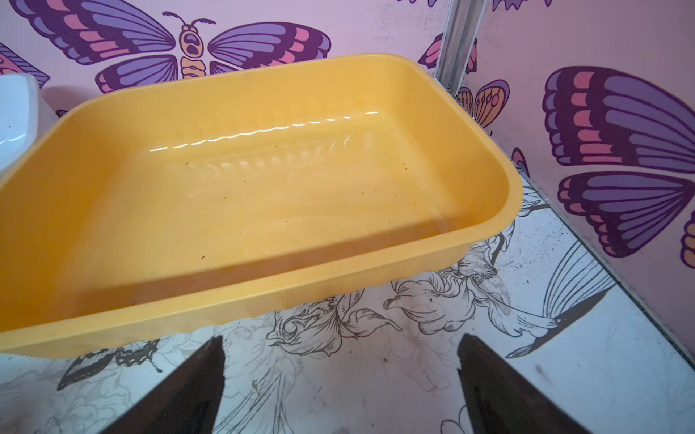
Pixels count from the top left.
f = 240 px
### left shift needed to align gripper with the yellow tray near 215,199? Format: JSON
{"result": true}

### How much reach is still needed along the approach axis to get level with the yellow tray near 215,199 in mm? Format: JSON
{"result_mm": 165}

